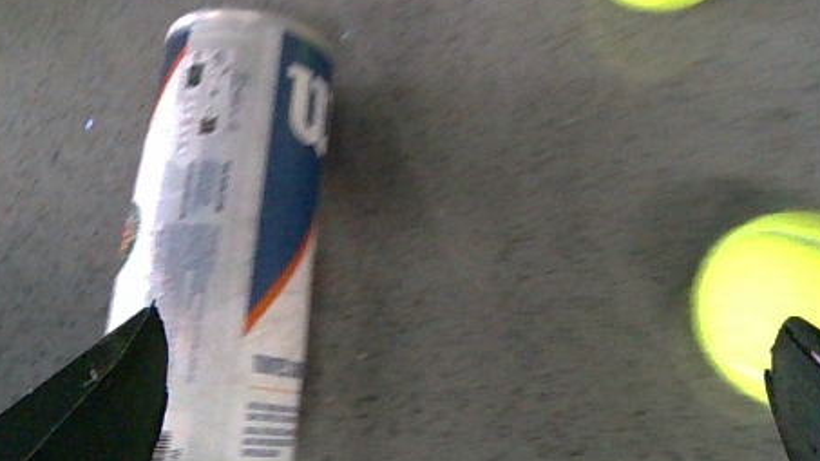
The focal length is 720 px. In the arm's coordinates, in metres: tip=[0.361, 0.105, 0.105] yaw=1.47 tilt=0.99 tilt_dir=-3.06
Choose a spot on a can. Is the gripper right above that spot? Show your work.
Can: pixel (230, 273)
Where the gripper would land: (546, 448)
Offset right in the picture ≈ -0.105 m
Offset up in the picture ≈ 0.055 m
Picture right, in the arm's axes = (cos(yaw), sin(yaw)) = (cos(1.47), sin(1.47)) = (0.101, 0.995)
Picture up, in the arm's axes = (-sin(yaw), cos(yaw)) = (-0.995, 0.101)
Move = offset right × picture right + offset up × picture up = -0.105 × (0.101, 0.995) + 0.055 × (-0.995, 0.101) = (-0.065, -0.099) m
New position = tip + move = (0.361, 0.105) + (-0.065, -0.099) = (0.296, 0.006) m
Distance to move = √((-0.065)² + (-0.099)²) = 0.118 m
Lined up (within 0.02 m)? 0.118 ≥ 0.02, so no
